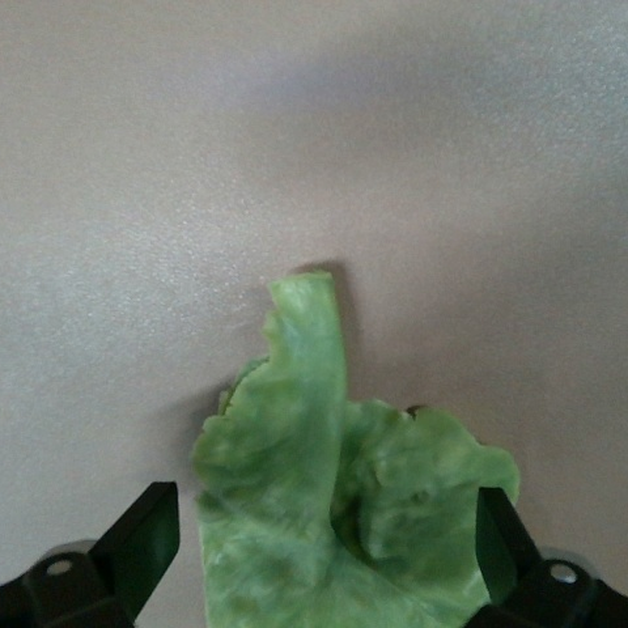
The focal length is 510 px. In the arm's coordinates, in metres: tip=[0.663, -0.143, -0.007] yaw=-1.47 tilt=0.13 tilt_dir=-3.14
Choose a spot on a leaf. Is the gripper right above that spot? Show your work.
Leaf: at (338, 510)
Going straight down, the gripper lands at: (328, 511)
Offset right in the picture ≈ 0.003 m
Offset up in the picture ≈ 0.005 m
Picture right, in the arm's axes = (cos(yaw), sin(yaw)) = (cos(-1.47), sin(-1.47)) = (0.101, -0.995)
Picture up, in the arm's axes = (-sin(yaw), cos(yaw)) = (0.995, 0.101)
Move = offset right × picture right + offset up × picture up = 0.003 × (0.101, -0.995) + 0.005 × (0.995, 0.101) = (0.005, -0.002) m
Goal = tip + move = (0.663, -0.143) + (0.005, -0.002) = (0.668, -0.145) m
Distance to move = √(0.005² + (-0.002)²) = 0.005 m
Lined up (within 0.02 m)? 0.005 < 0.02, so yes
